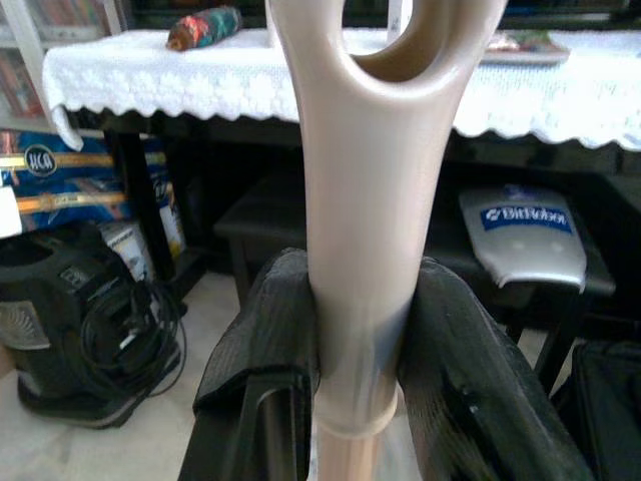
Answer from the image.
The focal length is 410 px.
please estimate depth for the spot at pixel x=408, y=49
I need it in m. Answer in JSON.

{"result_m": 0.062}

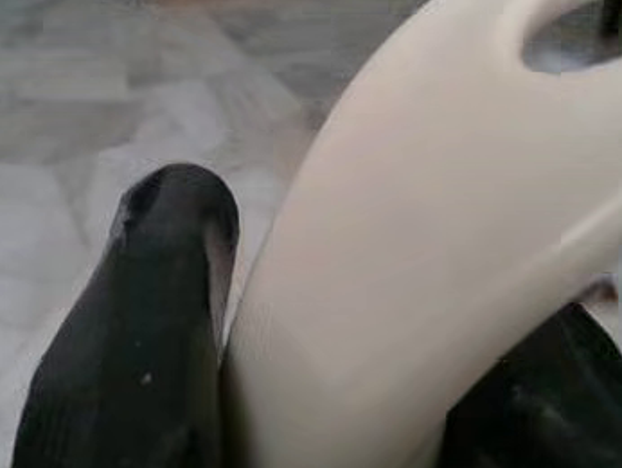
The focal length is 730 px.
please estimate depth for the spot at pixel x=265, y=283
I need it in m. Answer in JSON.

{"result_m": 0.066}

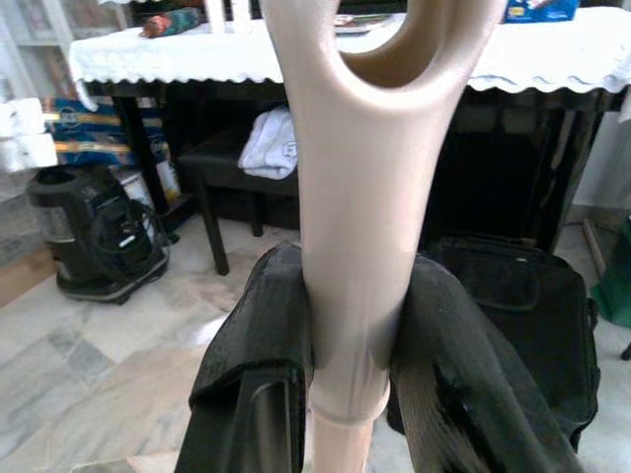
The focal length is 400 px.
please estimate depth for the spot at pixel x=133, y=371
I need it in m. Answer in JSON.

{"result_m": 1.027}

